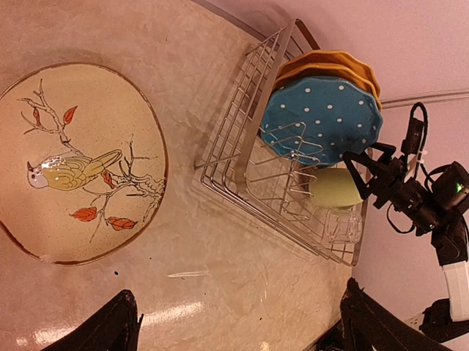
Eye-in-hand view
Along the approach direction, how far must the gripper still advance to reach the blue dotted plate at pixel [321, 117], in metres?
0.317 metres
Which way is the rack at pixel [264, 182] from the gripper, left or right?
right
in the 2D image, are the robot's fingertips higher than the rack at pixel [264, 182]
no
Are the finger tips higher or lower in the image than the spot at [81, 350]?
higher
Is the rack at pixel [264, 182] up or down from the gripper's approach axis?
down
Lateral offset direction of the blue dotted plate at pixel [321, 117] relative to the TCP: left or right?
right
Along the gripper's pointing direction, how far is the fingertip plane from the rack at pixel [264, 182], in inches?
13.1 inches
